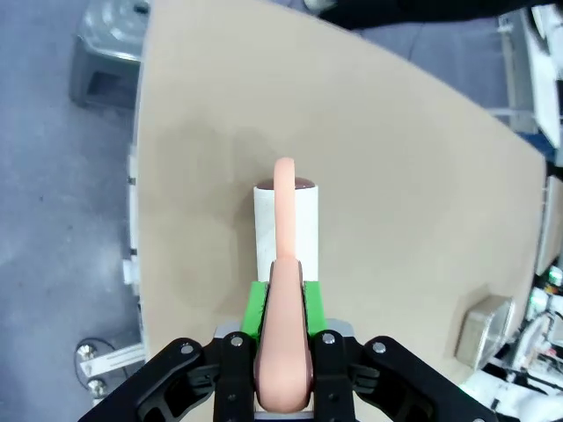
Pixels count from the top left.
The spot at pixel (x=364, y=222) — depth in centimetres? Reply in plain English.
31.7 centimeters or so.
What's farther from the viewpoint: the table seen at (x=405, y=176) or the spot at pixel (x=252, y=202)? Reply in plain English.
The farther one is the table seen at (x=405, y=176).
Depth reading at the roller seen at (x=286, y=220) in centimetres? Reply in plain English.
Somewhere near 16.4 centimeters.
